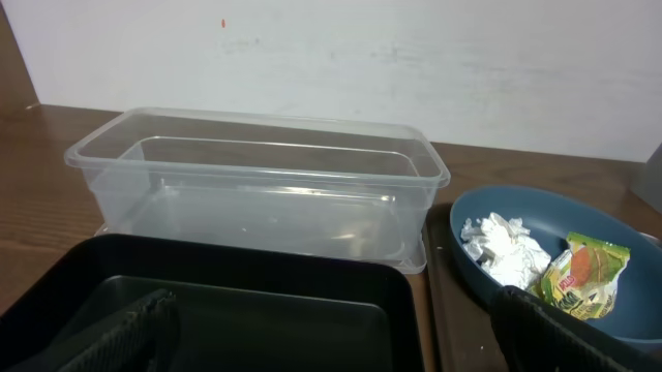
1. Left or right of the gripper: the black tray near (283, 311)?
left
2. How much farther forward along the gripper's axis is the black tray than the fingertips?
13.4 cm
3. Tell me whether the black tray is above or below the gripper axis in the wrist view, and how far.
down by 14.4 cm
